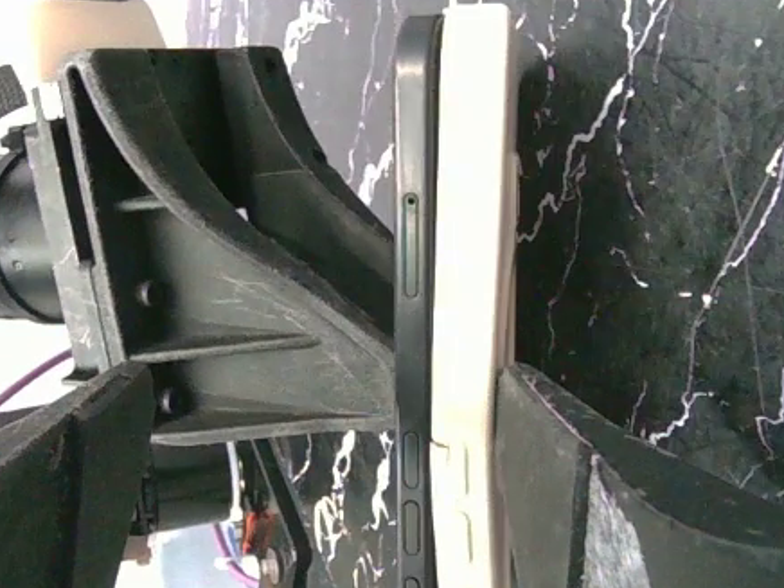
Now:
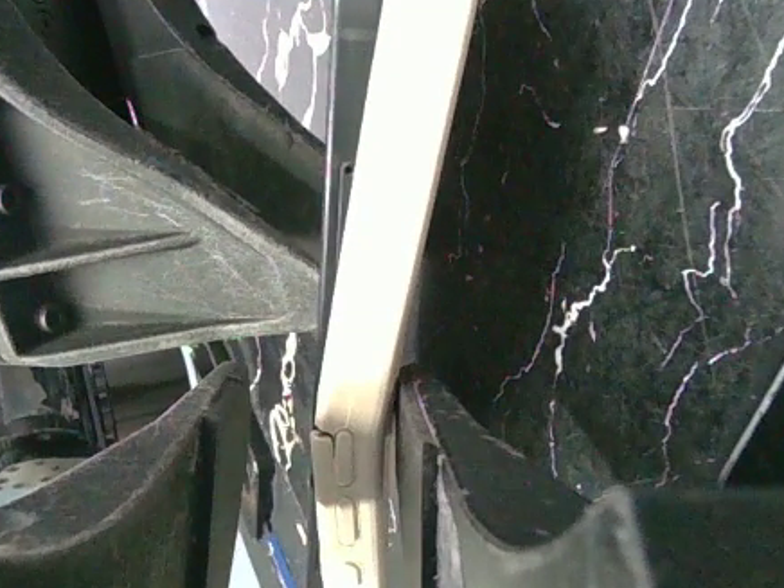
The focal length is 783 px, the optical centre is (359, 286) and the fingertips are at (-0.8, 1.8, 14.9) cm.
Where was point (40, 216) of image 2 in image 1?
[174, 310]
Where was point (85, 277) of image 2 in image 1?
[207, 367]
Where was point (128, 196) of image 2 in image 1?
[259, 299]
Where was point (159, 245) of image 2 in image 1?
[283, 344]
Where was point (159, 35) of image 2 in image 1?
[282, 156]
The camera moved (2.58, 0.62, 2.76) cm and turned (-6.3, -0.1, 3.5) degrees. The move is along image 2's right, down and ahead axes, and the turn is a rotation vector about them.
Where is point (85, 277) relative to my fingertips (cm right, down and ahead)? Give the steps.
In image 1: (207, 367)
Lens distortion: small
With the camera's turn undone = (207, 367) rotated by (6.3, 0.1, -3.5) degrees = (212, 290)
Parallax in x = 212 - 85 = 127 px
Pixels from centre = 212 - 359 = -147 px
Depth = (focal length × move right - pixels from centre × move ahead) / parallax = (783 × 2.58 - (-147) × 2.76) / 127 = (2020.14 - (-405.72)) / 127 = 2425.86 / 127 = 19.1 cm
Right of the camera = (x - centre x) × depth / focal length = (85 - 359) × 19.1 / 783 = -6.7 cm
Down from the camera = (y - centre y) × depth / focal length = (277 - 286) × 19.1 / 783 = -0.2 cm
Offset = (right, down, depth) - fingertips = (-6.7, -0.2, 19.1) - (-0.8, 1.8, 14.9) = (-5.9, -2.0, 4.2) cm
Between the fingers? no
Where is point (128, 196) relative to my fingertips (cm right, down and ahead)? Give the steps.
In image 1: (259, 299)
Lens distortion: small
With the camera's turn undone = (259, 299) rotated by (6.3, 0.1, -3.5) degrees = (258, 219)
Parallax in x = 258 - 128 = 130 px
Pixels from centre = 258 - 359 = -101 px
Depth = (focal length × move right - pixels from centre × move ahead) / parallax = (783 × 2.58 - (-101) × 2.76) / 130 = (2020.14 - (-278.76)) / 130 = 2298.9 / 130 = 17.7 cm
Right of the camera = (x - centre x) × depth / focal length = (128 - 359) × 17.7 / 783 = -5.2 cm
Down from the camera = (y - centre y) × depth / focal length = (196 - 286) × 17.7 / 783 = -2.0 cm
Offset = (right, down, depth) - fingertips = (-5.2, -2.0, 17.7) - (-0.8, 1.8, 14.9) = (-4.4, -3.8, 2.8) cm
Between the fingers? no
